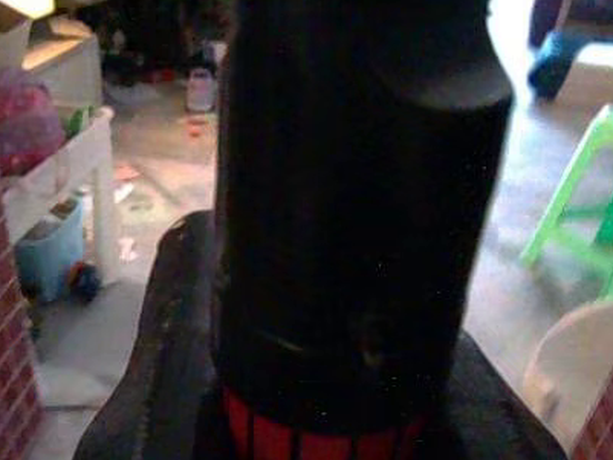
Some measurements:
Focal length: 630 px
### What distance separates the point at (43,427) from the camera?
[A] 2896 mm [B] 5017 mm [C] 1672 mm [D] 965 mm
D

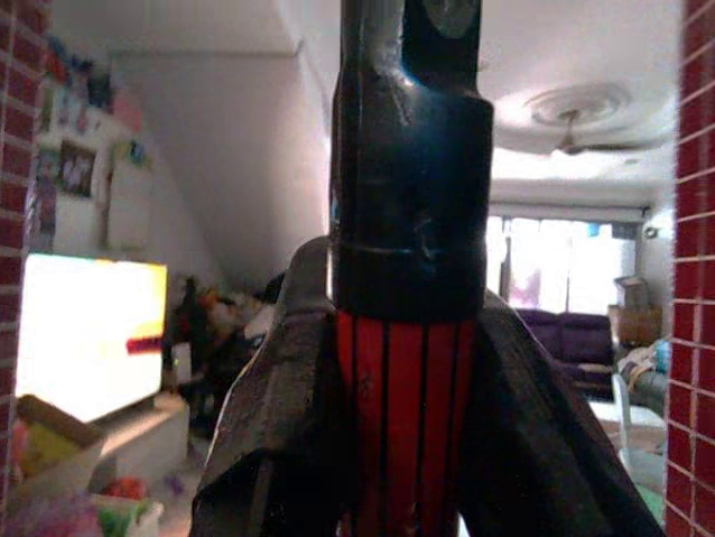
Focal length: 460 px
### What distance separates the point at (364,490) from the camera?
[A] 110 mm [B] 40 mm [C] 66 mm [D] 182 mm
C

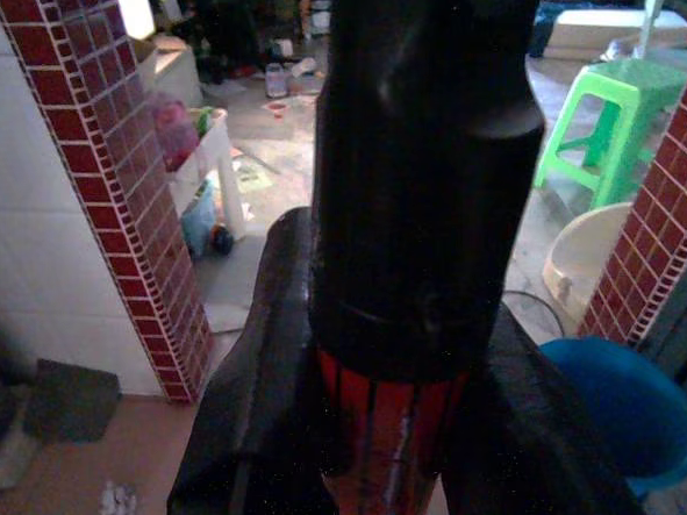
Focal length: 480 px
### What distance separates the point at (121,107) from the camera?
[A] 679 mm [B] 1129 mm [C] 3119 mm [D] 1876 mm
A

